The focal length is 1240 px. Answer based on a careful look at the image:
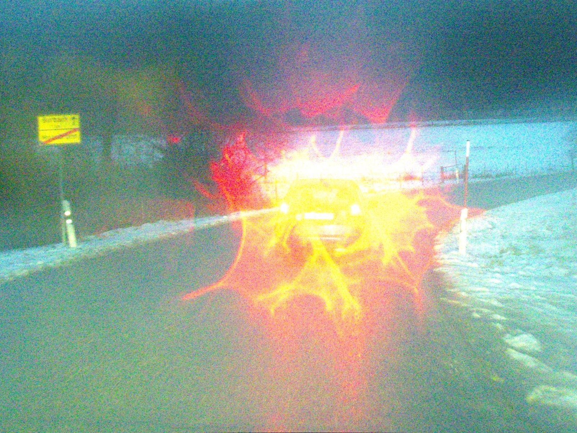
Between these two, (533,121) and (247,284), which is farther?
(533,121)

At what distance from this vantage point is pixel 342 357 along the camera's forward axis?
1111 centimetres

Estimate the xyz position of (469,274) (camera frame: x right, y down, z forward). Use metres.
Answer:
(2.94, 0.93, 20.09)

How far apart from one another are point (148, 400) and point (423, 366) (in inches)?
106

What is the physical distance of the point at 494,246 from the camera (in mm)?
27416

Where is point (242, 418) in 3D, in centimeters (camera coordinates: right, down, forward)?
(-31, 136, 841)

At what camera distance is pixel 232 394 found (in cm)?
894

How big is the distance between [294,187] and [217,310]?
290 inches

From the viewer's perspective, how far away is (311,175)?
2171 centimetres

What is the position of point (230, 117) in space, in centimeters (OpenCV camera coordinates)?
(-234, -402, 5034)

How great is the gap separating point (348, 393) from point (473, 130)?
1534cm

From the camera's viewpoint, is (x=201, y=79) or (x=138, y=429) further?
(x=201, y=79)

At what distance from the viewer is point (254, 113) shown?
4990cm

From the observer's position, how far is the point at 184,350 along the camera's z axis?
1121 cm

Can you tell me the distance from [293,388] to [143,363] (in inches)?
63.7

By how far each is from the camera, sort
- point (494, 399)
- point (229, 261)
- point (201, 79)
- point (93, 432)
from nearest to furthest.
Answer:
point (93, 432), point (494, 399), point (229, 261), point (201, 79)

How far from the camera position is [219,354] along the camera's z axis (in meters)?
11.0

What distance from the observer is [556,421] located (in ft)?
27.9

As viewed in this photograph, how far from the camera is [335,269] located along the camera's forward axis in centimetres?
2154

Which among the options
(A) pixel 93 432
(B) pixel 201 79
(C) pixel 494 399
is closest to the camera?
(A) pixel 93 432

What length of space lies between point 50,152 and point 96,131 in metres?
1.01

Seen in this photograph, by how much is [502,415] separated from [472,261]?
49.5 feet

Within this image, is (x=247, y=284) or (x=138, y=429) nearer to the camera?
(x=138, y=429)
